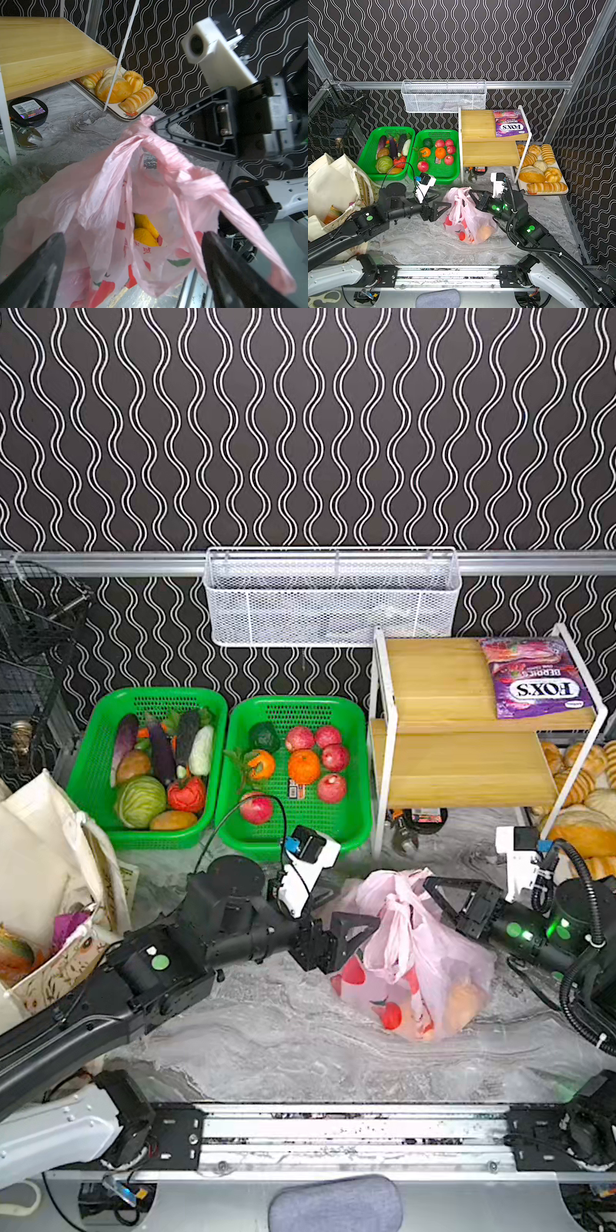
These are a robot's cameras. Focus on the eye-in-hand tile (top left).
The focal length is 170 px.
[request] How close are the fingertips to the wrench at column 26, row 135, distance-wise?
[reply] approximately 38 cm
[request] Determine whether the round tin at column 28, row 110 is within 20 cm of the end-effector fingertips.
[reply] no
